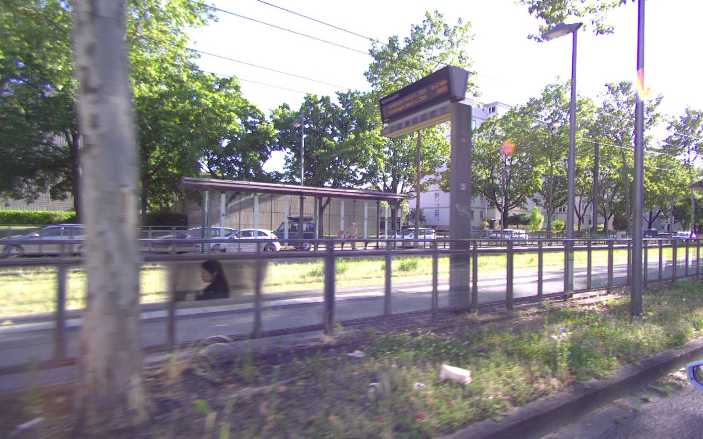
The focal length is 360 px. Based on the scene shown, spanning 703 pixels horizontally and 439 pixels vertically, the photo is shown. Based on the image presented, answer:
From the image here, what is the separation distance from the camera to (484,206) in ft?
192

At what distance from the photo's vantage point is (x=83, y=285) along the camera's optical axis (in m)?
6.89

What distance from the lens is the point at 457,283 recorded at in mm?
4637

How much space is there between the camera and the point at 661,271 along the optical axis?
9.33 m

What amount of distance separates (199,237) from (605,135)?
36258 mm

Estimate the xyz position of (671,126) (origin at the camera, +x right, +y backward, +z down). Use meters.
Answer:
(33.25, -37.76, -9.66)

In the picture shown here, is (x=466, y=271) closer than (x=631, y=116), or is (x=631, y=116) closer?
(x=466, y=271)

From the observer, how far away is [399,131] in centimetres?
615

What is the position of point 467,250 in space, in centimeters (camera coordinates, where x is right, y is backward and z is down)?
(148, -471, 35)

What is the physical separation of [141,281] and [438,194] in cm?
5492

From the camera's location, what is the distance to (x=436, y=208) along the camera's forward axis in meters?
59.8

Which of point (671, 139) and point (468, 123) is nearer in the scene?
point (468, 123)

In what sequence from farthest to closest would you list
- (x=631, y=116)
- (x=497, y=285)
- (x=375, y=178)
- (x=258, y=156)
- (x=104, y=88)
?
1. (x=375, y=178)
2. (x=258, y=156)
3. (x=497, y=285)
4. (x=631, y=116)
5. (x=104, y=88)

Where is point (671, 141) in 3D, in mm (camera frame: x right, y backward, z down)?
(32918, -37385, -8047)

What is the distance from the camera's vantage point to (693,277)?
7.95 m

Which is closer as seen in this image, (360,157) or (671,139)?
(360,157)

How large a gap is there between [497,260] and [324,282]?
300 inches

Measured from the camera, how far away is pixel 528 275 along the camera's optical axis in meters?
7.92

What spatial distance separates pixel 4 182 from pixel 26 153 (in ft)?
8.38

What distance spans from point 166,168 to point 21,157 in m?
10.5

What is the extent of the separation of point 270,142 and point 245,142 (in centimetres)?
197

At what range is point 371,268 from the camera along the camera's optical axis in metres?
10.3

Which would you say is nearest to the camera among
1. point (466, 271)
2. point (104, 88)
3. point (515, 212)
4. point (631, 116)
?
point (104, 88)
